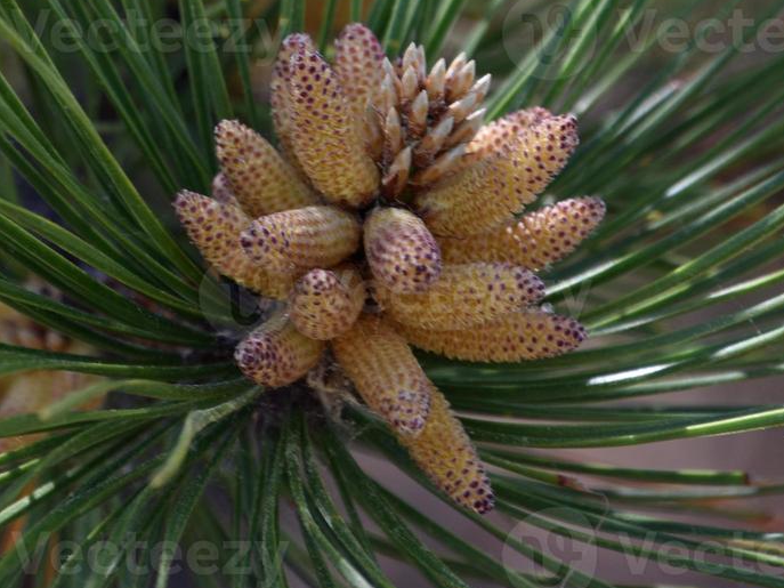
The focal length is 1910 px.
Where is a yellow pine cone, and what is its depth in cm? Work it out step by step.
Pixel: (393, 235)
Edge pixels: (287, 40), (493, 502)
Size in pixels = √((493 − 287)² + (502 − 40)²) = 506 px
Real size ≈ 6.0 cm
Distance from the camera = focal length × real size ÷ size in pixels = 1910 × 6.0 ÷ 506 = 22.6 cm
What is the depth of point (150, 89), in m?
0.235
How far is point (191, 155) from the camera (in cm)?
24.2
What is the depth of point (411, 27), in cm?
25.5
